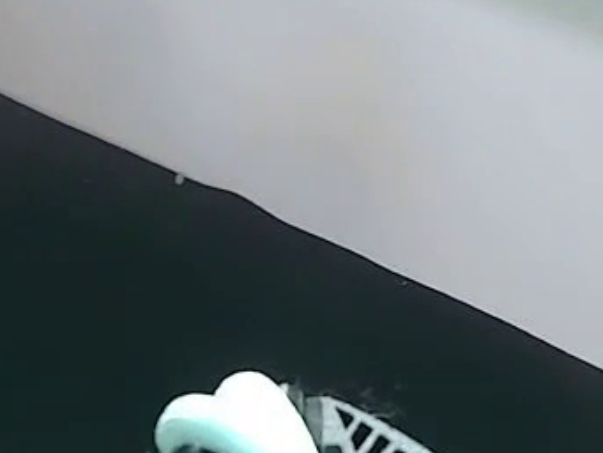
Prompt: does point <476, 27> sit closer to the lens than point <59, 156> does
Options: Yes | No
Response: Yes

Prompt: I need the depth offset of point <48, 191> relative to point <98, 4>, please.
Options: 38.5 centimeters | 8.3 centimeters | 13.9 centimeters | 23.1 centimeters
Response: 8.3 centimeters

Prompt: Estimate depth: point <122, 108>.
Options: 60.0 centimeters | 88.1 centimeters
Response: 60.0 centimeters

